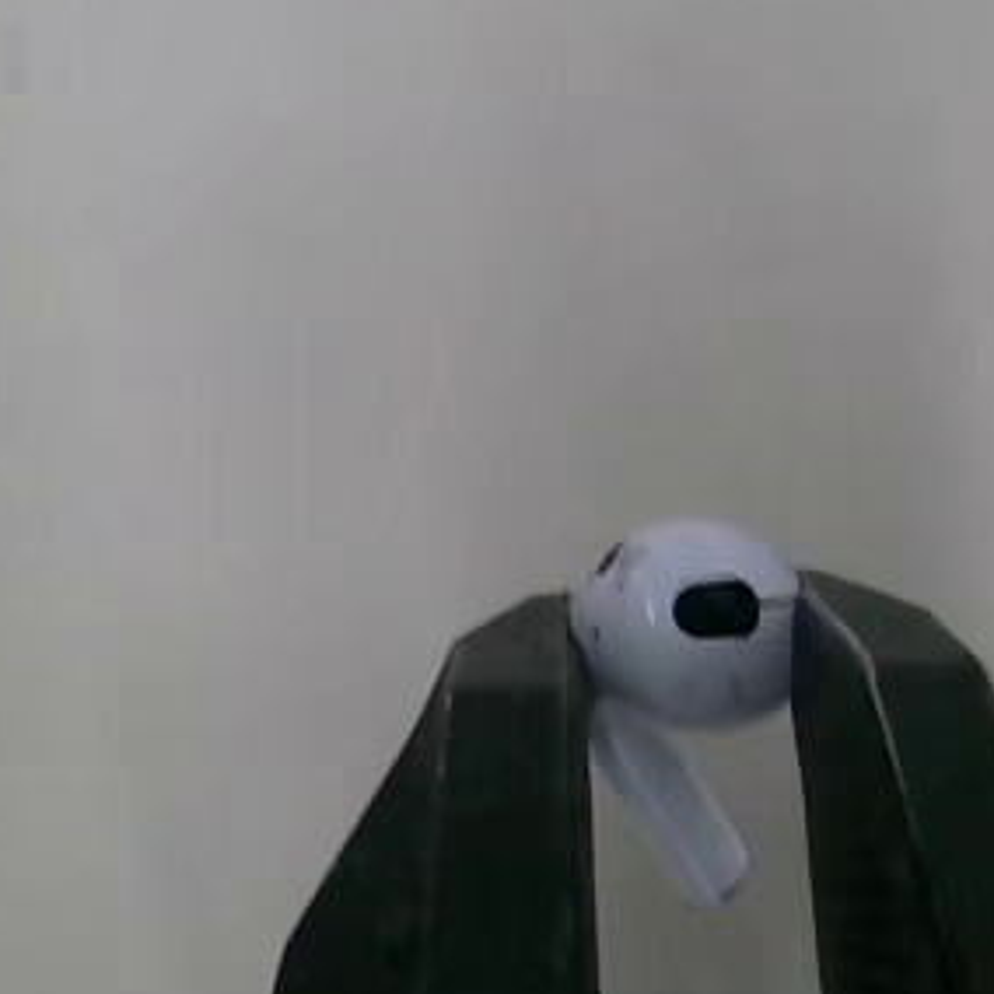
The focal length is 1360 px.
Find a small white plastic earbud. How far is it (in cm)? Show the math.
Location: (680, 617)
Endpoints: (664, 863), (689, 521)
Size in the image = sqrt((689 - 664)**2 + (863 - 521)**2) = 343 px
Real size ~ 2.5 cm
Distance from the camera = focal length * real size / size in the image = 1360 * 2.5 / 343 = 9.9 cm
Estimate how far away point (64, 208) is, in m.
0.13
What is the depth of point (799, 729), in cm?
9.1
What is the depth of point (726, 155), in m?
0.14
